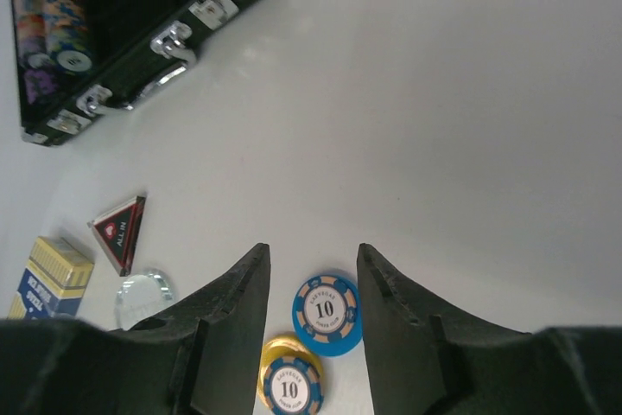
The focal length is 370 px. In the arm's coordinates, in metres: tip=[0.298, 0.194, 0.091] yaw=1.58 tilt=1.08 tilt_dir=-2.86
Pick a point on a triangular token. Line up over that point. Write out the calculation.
Triangular token: at (114, 226)
Spot straight below the gripper: (379, 251)
Offset right in the image ≈ -0.240 m
Offset up in the image ≈ 0.022 m
Image right, in the arm's axes = (cos(yaw), sin(yaw)) = (cos(1.58), sin(1.58)) = (-0.009, 1.000)
Image up, in the arm's axes = (-sin(yaw), cos(yaw)) = (-1.000, -0.009)
Move = offset right * image right + offset up * image up = -0.240 * (-0.009, 1.000) + 0.022 * (-1.000, -0.009) = (-0.020, -0.240) m
Goal = tip + move = (0.298, 0.194) + (-0.020, -0.240) = (0.278, -0.046) m
Distance to move = sqrt((-0.020)^2 + (-0.240)^2) = 0.241 m
Lined up to begin with (within 0.02 m)? 0.241 >= 0.02, so no
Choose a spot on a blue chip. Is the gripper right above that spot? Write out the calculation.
Blue chip: at (326, 309)
Spot straight below the gripper: (379, 251)
Offset right in the image ≈ -0.032 m
Offset up in the image ≈ -0.035 m
Image right, in the arm's axes = (cos(yaw), sin(yaw)) = (cos(1.58), sin(1.58)) = (-0.009, 1.000)
Image up, in the arm's axes = (-sin(yaw), cos(yaw)) = (-1.000, -0.009)
Move = offset right * image right + offset up * image up = -0.032 * (-0.009, 1.000) + (-0.035) * (-1.000, -0.009) = (0.035, -0.032) m
Goal = tip + move = (0.298, 0.194) + (0.035, -0.032) = (0.333, 0.162) m
Distance to move = sqrt(0.035^2 + (-0.032)^2) = 0.047 m
Lined up (within 0.02 m)? 0.047 >= 0.02, so no
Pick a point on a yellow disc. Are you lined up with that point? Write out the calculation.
Yellow disc: at (285, 345)
Spot straight below the gripper: (379, 251)
Offset right in the image ≈ -0.063 m
Offset up in the image ≈ -0.060 m
Image right, in the arm's axes = (cos(yaw), sin(yaw)) = (cos(1.58), sin(1.58)) = (-0.009, 1.000)
Image up, in the arm's axes = (-sin(yaw), cos(yaw)) = (-1.000, -0.009)
Move = offset right * image right + offset up * image up = -0.063 * (-0.009, 1.000) + (-0.060) * (-1.000, -0.009) = (0.061, -0.062) m
Goal = tip + move = (0.298, 0.194) + (0.061, -0.062) = (0.359, 0.132) m
Distance to move = sqrt(0.061^2 + (-0.062)^2) = 0.087 m
Lined up (within 0.02 m)? 0.087 >= 0.02, so no
